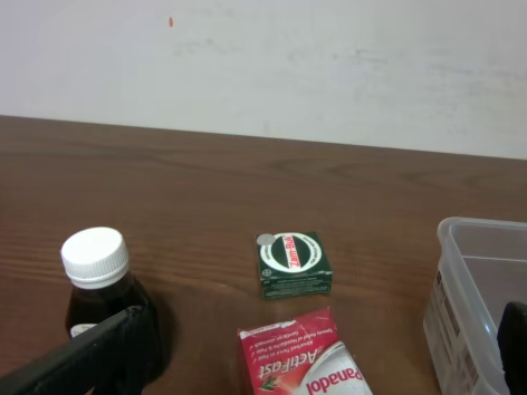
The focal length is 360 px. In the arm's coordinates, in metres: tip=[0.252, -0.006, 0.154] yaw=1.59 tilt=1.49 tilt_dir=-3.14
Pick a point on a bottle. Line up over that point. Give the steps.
Bottle: pixel (108, 290)
Going straight down, the gripper lands: below the picture
Gap right in the picture ≈ -0.105 m
Gap up in the picture ≈ 0.078 m
Picture right, in the arm's axes = (cos(yaw), sin(yaw)) = (cos(1.59), sin(1.59)) = (-0.019, 1.000)
Picture up, in the arm's axes = (-sin(yaw), cos(yaw)) = (-1.000, -0.019)
Move = gap right × picture right + gap up × picture up = -0.105 × (-0.019, 1.000) + 0.078 × (-1.000, -0.019) = (-0.076, -0.106) m
New position = tip + move = (0.252, -0.006) + (-0.076, -0.106) = (0.176, -0.112) m
Distance to move = √((-0.076)² + (-0.106)²) = 0.130 m
Already lined up (within 0.02 m)? 0.130 ≥ 0.02, so no
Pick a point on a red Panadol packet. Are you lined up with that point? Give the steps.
Red Panadol packet: pixel (299, 360)
Going straight down, the gripper lands: below the picture
Gap right in the picture ≈ 0.006 m
Gap up in the picture ≈ 0.080 m
Picture right, in the arm's axes = (cos(yaw), sin(yaw)) = (cos(1.59), sin(1.59)) = (-0.019, 1.000)
Picture up, in the arm's axes = (-sin(yaw), cos(yaw)) = (-1.000, -0.019)
Move = gap right × picture right + gap up × picture up = 0.006 × (-0.019, 1.000) + 0.080 × (-1.000, -0.019) = (-0.080, 0.004) m
New position = tip + move = (0.252, -0.006) + (-0.080, 0.004) = (0.172, -0.002) m
Distance to move = √((-0.080)² + 0.004²) = 0.080 m
Lined up (within 0.02 m)? 0.080 ≥ 0.02, so no
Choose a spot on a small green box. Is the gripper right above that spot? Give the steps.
Small green box: pixel (295, 267)
Going straight down, the gripper lands: below the picture
Gap right in the picture ≈ -0.002 m
Gap up in the picture ≈ 0.177 m
Picture right, in the arm's axes = (cos(yaw), sin(yaw)) = (cos(1.59), sin(1.59)) = (-0.019, 1.000)
Picture up, in the arm's axes = (-sin(yaw), cos(yaw)) = (-1.000, -0.019)
Move = gap right × picture right + gap up × picture up = -0.002 × (-0.019, 1.000) + 0.177 × (-1.000, -0.019) = (-0.177, -0.005) m
New position = tip + move = (0.252, -0.006) + (-0.177, -0.005) = (0.075, -0.011) m
Distance to move = √((-0.177)² + (-0.005)²) = 0.177 m
Lined up (within 0.02 m)? 0.177 ≥ 0.02, so no
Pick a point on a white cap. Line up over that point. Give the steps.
White cap: pixel (94, 251)
Going straight down, the gripper lands: below the picture
Gap right in the picture ≈ -0.111 m
Gap up in the picture ≈ 0.084 m
Picture right, in the arm's axes = (cos(yaw), sin(yaw)) = (cos(1.59), sin(1.59)) = (-0.019, 1.000)
Picture up, in the arm's axes = (-sin(yaw), cos(yaw)) = (-1.000, -0.019)
Move = gap right × picture right + gap up × picture up = -0.111 × (-0.019, 1.000) + 0.084 × (-1.000, -0.019) = (-0.082, -0.113) m
New position = tip + move = (0.252, -0.006) + (-0.082, -0.113) = (0.170, -0.119) m
Distance to move = √((-0.082)² + (-0.113)²) = 0.140 m
Already lined up (within 0.02 m)? 0.140 ≥ 0.02, so no
